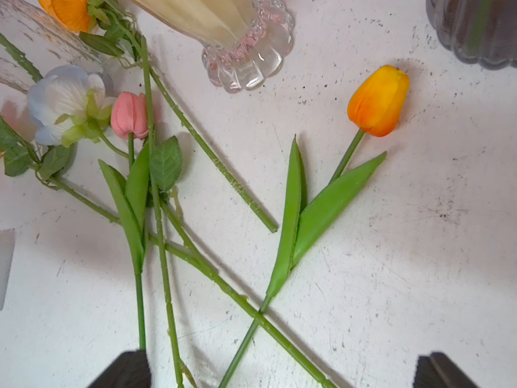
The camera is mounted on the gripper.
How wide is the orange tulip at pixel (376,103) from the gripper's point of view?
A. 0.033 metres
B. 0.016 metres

A.

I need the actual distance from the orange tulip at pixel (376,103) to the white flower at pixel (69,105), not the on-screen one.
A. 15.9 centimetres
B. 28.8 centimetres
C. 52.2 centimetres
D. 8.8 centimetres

B.

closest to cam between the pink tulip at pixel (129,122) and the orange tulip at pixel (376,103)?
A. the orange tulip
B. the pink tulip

A.

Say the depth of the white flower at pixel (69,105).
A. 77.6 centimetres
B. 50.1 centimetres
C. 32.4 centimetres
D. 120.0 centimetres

C.

